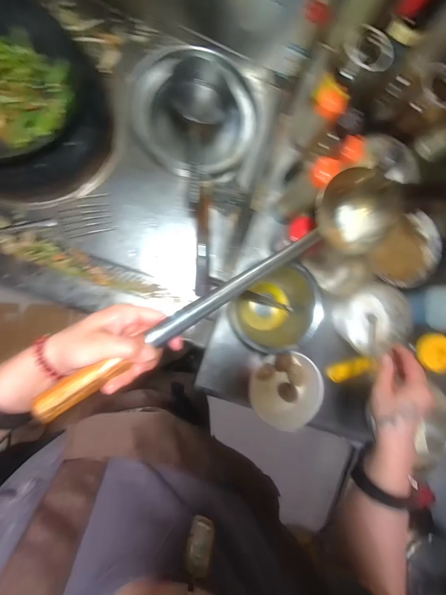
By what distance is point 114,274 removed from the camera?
2.147 feet

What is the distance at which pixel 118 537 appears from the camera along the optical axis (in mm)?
179

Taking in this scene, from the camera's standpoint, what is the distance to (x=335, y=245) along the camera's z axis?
0.40 metres

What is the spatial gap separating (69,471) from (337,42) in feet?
2.87

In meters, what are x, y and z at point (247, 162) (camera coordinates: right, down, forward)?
(0.068, -0.369, 0.713)

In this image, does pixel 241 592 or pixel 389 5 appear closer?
pixel 241 592

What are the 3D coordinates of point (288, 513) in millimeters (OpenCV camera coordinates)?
(387, 1270, 1530)

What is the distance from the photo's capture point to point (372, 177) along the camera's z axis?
1.274ft

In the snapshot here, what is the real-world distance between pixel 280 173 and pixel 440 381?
85.4cm

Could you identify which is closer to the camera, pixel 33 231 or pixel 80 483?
pixel 80 483

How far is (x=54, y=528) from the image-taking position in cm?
17.1

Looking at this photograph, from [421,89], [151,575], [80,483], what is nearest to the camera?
[151,575]

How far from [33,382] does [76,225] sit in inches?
19.65

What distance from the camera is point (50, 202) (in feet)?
2.06

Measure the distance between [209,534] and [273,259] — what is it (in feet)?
0.93

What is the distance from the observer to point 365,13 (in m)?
0.52

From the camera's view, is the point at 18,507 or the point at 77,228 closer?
the point at 18,507

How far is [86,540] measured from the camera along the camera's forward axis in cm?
17.1

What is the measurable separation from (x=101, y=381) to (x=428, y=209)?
0.78 metres

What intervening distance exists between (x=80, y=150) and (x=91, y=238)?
0.20 metres

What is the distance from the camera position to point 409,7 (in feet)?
1.56

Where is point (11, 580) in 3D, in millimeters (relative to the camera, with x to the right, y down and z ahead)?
(-115, 155, 142)

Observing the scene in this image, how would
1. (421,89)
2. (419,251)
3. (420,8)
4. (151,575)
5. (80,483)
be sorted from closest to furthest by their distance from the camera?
1. (151,575)
2. (80,483)
3. (420,8)
4. (421,89)
5. (419,251)
